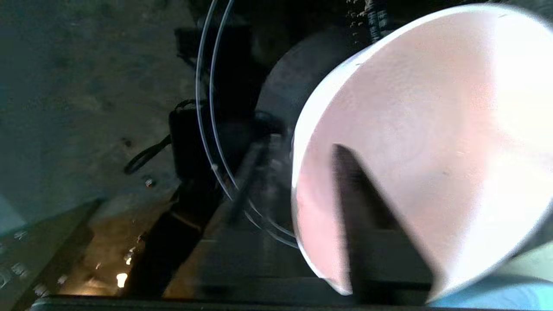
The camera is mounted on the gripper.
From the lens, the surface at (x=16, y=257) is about 6 in away.
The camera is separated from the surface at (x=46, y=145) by 6 in.
